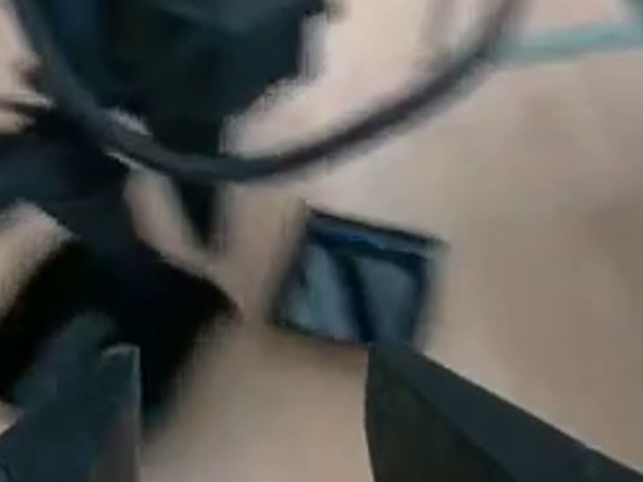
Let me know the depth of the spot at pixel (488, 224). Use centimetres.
38.5
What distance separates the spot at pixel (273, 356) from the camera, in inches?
13.5
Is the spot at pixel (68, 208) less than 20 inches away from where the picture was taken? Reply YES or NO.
YES
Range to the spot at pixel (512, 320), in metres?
0.357
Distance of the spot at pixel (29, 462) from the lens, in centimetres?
6.8
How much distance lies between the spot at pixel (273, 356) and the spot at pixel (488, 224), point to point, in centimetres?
11.4
